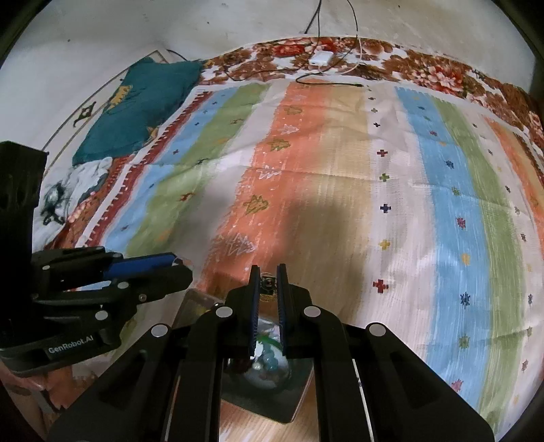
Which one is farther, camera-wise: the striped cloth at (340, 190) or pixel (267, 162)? pixel (267, 162)
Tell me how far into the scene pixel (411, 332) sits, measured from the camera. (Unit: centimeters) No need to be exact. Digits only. 18
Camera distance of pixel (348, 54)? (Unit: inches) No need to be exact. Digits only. 22
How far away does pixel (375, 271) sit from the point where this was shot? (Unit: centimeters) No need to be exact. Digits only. 23
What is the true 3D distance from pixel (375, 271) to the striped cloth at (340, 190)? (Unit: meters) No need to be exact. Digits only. 0.13
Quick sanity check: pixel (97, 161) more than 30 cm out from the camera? yes
